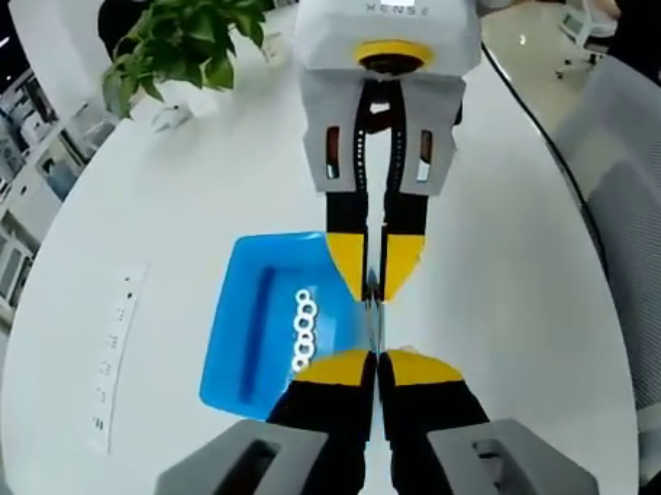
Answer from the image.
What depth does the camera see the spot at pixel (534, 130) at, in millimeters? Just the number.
345
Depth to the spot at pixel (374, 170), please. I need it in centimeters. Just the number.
37.9
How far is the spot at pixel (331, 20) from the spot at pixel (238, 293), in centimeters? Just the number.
26.0
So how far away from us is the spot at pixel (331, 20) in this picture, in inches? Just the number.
2.9
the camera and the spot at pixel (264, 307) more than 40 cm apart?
No
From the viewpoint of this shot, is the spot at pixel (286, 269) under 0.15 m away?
No
